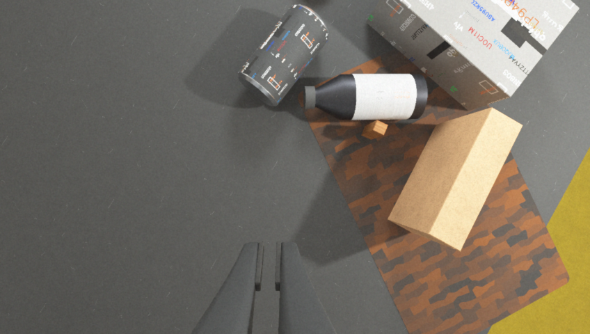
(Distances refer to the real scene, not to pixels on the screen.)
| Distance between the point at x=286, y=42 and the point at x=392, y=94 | 14.9 centimeters |
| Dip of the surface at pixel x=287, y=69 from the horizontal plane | 35 deg |
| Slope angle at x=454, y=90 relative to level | 90 deg |
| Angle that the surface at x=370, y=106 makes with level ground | 37 deg |
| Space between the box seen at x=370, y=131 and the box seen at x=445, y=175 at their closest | 7.6 centimeters |
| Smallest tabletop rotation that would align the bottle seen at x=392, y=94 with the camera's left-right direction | 2 deg |
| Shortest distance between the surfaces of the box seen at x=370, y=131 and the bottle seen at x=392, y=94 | 0.5 centimeters |
